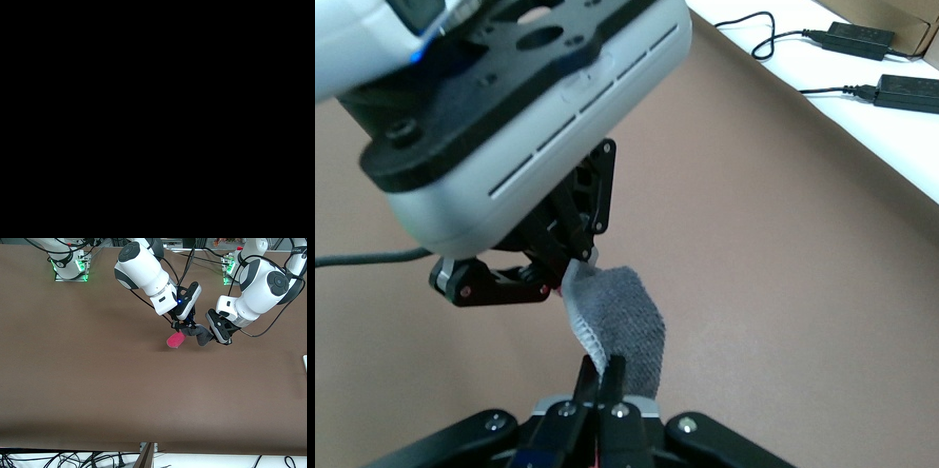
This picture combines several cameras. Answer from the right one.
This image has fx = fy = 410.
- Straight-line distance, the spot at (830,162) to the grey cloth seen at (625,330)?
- About 22.1 inches, straight-line.
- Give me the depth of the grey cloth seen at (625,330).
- 6.3 inches from the camera.
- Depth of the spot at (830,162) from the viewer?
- 23.9 inches.
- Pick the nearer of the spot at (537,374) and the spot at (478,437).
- Pretty sure it's the spot at (478,437).
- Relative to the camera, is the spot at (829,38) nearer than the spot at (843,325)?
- No.
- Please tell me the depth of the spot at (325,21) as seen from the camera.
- That's 3.8 inches.
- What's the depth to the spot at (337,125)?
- About 32.3 inches.
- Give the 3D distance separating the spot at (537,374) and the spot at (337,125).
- Around 27.3 inches, point to point.
